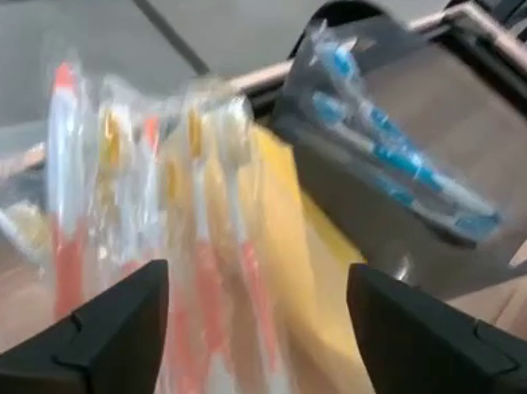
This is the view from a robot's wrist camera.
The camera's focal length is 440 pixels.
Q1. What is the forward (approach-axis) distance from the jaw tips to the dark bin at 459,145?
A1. 0.336 meters

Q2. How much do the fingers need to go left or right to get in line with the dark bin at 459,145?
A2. right by 0.229 meters

